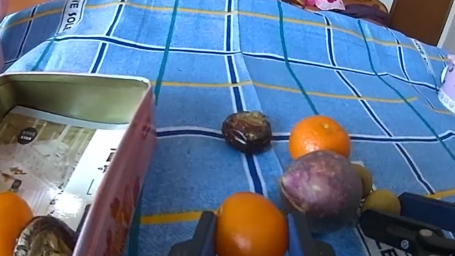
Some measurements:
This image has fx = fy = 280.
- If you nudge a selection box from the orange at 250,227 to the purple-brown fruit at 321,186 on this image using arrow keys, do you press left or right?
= right
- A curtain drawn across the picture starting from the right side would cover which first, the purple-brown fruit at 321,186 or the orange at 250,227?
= the purple-brown fruit
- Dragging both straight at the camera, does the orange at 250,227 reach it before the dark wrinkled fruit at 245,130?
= yes
